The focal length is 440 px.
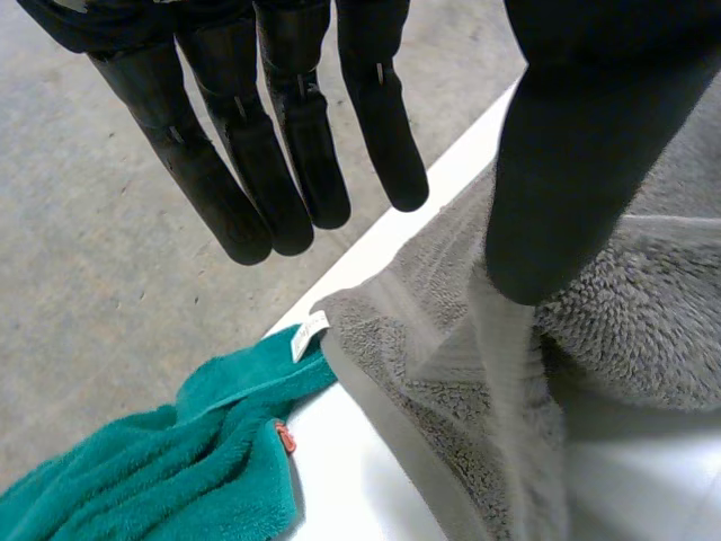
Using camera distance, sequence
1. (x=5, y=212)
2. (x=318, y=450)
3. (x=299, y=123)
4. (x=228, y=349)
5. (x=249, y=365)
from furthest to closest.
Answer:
1. (x=228, y=349)
2. (x=5, y=212)
3. (x=249, y=365)
4. (x=318, y=450)
5. (x=299, y=123)

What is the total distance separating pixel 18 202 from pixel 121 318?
0.174 metres

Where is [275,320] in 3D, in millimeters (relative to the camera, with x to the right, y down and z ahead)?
(-124, 67, 637)

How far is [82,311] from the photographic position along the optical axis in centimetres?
53.8

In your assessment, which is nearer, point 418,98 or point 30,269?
point 30,269

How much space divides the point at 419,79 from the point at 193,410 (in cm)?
58.6

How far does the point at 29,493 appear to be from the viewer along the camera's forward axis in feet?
0.963

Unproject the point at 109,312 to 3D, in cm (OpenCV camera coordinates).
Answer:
(-31.5, 4.8, 55.1)

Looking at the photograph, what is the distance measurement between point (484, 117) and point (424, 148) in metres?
0.115

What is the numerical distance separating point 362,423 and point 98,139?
0.482 metres

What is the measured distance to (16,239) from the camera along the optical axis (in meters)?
0.507

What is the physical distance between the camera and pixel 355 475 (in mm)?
255

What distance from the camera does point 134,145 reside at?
550mm

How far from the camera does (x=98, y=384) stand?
1.807ft

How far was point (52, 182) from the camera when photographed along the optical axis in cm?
51.8

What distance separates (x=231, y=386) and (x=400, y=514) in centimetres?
20.7

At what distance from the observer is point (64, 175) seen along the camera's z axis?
522mm

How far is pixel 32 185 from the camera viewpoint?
51.0cm

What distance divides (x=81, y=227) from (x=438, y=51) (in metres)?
0.584

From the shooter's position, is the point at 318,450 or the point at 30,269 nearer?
the point at 318,450

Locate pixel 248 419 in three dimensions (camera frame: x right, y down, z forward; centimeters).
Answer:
(-8.3, 10.6, 32.2)

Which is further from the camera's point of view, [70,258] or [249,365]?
[70,258]

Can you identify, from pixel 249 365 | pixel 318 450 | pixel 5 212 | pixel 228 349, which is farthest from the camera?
pixel 228 349
